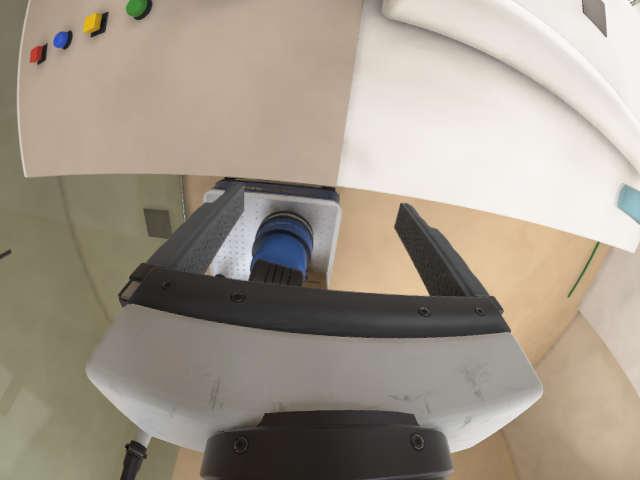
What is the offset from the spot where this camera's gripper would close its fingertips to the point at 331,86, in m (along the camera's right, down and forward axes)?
(0.010, -0.128, 0.021)

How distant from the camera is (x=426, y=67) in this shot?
0.215 m

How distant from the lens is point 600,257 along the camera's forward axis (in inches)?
55.08

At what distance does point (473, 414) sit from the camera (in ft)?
0.142

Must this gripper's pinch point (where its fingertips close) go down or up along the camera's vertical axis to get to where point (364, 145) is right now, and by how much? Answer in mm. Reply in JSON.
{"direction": "up", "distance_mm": 75}

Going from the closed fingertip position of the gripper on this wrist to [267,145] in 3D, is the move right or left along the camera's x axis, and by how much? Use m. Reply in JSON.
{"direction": "left", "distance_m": 0.058}

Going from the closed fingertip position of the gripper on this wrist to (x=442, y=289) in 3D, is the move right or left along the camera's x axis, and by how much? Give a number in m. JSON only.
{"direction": "right", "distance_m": 0.064}

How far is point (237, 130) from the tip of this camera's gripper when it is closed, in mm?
135

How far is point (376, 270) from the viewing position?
1.391 metres

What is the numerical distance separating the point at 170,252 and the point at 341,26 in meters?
0.256

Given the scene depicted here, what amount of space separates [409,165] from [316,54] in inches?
6.28

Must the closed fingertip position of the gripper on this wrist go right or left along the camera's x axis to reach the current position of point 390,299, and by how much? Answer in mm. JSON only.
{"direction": "right", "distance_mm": 21}

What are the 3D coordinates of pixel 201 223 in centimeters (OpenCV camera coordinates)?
(-6.5, -0.9, 12.9)

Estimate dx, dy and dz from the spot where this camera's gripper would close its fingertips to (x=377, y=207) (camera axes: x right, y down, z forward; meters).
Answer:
(0.277, -0.130, 1.000)

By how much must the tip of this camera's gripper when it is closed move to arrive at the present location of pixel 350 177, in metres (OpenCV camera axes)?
(0.033, -0.042, 0.073)

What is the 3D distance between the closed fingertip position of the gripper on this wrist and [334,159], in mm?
85

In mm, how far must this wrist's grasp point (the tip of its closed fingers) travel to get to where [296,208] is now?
725

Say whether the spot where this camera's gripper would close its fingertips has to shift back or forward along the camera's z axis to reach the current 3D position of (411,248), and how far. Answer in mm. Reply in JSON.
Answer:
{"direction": "back", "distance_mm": 33}

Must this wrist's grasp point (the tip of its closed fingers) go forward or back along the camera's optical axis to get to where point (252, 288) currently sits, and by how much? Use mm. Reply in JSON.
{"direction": "back", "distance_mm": 130}

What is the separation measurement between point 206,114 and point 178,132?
0.042m
